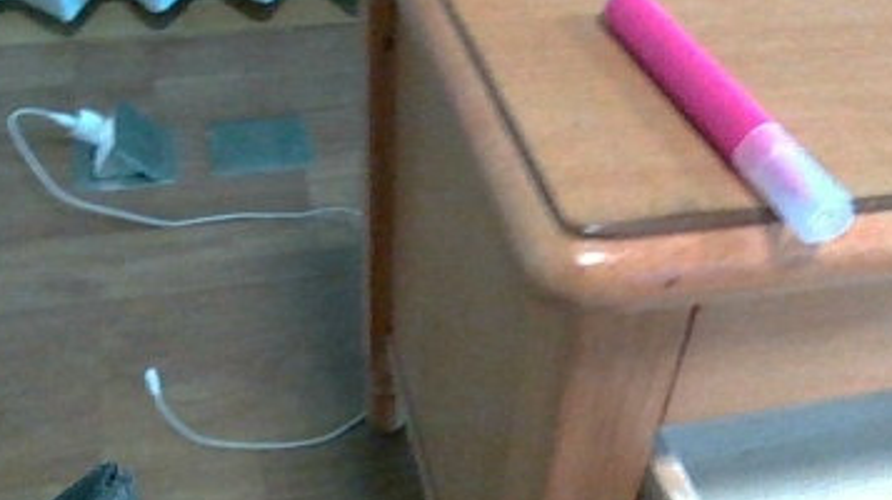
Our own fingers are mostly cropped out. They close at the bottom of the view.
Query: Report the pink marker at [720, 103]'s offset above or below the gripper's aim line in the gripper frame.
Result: 2.8 cm down
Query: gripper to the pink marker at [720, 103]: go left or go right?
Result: right
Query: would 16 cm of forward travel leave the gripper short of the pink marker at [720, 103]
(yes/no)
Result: Yes
